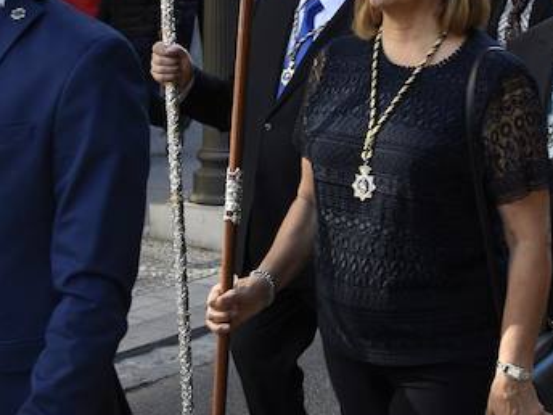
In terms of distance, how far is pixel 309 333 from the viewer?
16.0ft

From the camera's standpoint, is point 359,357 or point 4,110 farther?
point 359,357

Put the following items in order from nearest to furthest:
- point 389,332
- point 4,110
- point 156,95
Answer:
1. point 4,110
2. point 389,332
3. point 156,95

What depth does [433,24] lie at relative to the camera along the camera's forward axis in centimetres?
358

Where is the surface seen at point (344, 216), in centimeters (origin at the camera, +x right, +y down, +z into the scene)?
(16, 2, 358)

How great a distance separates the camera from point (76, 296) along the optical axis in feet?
8.61

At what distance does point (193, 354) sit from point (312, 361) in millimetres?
544

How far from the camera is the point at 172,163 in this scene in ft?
15.9

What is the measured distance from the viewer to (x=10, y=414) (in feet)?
8.92

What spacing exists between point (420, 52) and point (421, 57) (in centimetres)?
2

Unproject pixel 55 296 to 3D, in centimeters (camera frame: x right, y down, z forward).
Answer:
(-38, 15, 272)

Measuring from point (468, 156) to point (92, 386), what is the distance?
1.15 metres

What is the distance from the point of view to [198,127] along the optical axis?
44.4ft

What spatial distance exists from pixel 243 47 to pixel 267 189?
0.95m

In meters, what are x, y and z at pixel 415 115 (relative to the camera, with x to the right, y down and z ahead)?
(0.31, -0.20, 3.47)

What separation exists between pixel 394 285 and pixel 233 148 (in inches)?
28.7

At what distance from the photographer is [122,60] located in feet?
9.06

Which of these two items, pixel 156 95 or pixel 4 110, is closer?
pixel 4 110

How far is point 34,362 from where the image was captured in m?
2.71

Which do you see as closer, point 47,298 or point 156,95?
point 47,298

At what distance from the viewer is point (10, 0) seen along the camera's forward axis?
9.14 ft

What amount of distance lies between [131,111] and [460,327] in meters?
1.08

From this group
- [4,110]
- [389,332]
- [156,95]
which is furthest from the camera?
[156,95]
